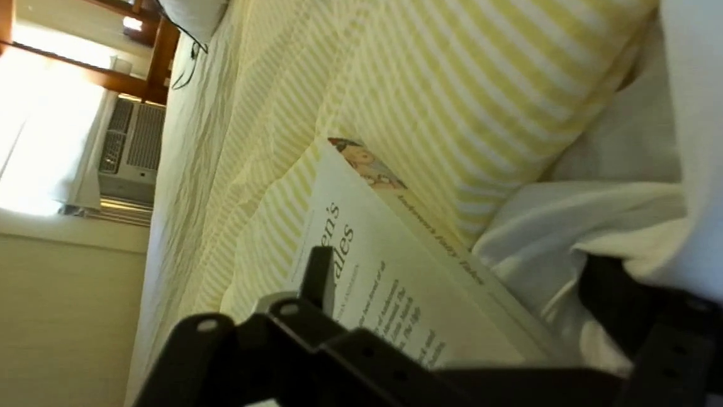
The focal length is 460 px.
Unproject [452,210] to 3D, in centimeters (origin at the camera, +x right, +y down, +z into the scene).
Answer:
(3.4, 0.3, 17.3)

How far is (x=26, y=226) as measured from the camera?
150.0 cm

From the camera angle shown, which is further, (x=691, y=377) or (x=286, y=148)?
(x=286, y=148)

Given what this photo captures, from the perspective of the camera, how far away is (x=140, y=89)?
2.305 m

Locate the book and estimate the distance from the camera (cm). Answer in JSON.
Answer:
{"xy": [398, 262], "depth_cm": 18.0}

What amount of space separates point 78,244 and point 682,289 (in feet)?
5.715

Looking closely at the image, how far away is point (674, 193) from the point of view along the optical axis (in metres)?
0.117

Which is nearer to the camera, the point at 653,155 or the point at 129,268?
the point at 653,155

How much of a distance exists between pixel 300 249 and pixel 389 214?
8.5 cm

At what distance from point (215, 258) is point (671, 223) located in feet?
1.305

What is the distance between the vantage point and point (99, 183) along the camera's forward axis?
5.987ft

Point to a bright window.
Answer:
[36,139]

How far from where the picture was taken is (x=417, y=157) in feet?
0.620

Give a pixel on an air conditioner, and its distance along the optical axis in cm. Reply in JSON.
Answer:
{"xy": [147, 136], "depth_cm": 208.1}

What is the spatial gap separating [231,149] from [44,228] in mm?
1304

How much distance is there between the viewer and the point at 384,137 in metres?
0.212

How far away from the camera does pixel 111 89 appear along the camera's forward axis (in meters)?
2.280

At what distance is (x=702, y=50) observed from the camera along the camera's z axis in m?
0.098

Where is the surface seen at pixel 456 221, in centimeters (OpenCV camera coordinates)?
(3.6, 0.7, 17.2)

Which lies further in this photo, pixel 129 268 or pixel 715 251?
pixel 129 268

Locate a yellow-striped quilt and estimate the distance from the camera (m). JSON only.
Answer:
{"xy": [447, 81], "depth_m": 0.168}

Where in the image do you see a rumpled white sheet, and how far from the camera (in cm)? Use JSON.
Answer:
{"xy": [716, 183], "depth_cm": 9.6}
